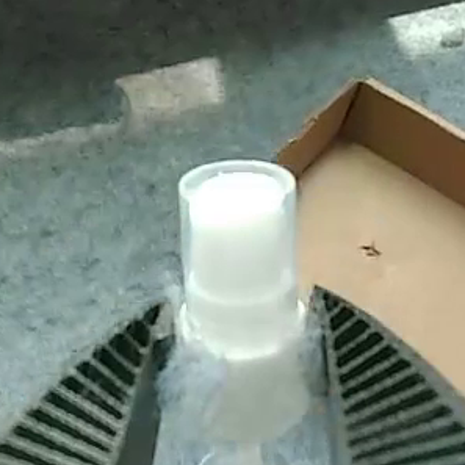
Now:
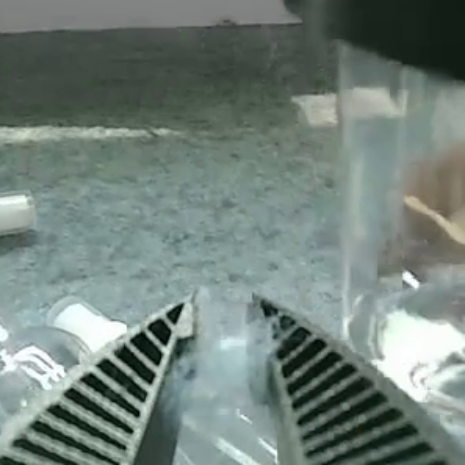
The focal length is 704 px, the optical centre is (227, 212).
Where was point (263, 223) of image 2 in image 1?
[83, 251]
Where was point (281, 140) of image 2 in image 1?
[103, 140]
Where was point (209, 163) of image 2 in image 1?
[27, 182]
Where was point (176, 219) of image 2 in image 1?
out of view
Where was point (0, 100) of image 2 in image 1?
out of view
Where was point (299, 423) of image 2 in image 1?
on the gripper
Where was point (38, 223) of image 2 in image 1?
out of view
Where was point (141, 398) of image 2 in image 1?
on the gripper
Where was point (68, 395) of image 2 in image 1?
on the gripper
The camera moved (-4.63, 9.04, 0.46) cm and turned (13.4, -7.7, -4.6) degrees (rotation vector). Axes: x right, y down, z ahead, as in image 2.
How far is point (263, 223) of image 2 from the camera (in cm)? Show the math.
In image 1: (83, 251)
Lens distortion: small
Corrected for the turn = (83, 251) rotated by (-13.4, 7.7, 4.6) degrees = (167, 411)
Parallax in y = 411 − 223 = 188 px
Pixels from centre = 411 − 212 = 199 px
Depth = (focal length × move down − pixels from centre × move ahead) / parallax = (704 × 9.04 − 199 × 0.46) / 188 = (6364.16 − 91.54) / 188 = 6272.62 / 188 = 33.4 cm
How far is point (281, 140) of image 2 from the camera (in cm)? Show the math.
In image 1: (103, 140)
Lens distortion: small
Corrected for the turn = (103, 140) rotated by (-13.4, 7.7, 4.6) degrees = (198, 300)
Parallax in y = 300 − 140 = 160 px
Pixels from centre = 300 − 212 = 88 px
Depth = (focal length × move down − pixels from centre × move ahead) / parallax = (704 × 9.04 − 88 × 0.46) / 160 = (6364.16 − 40.48) / 160 = 6323.68 / 160 = 39.5 cm
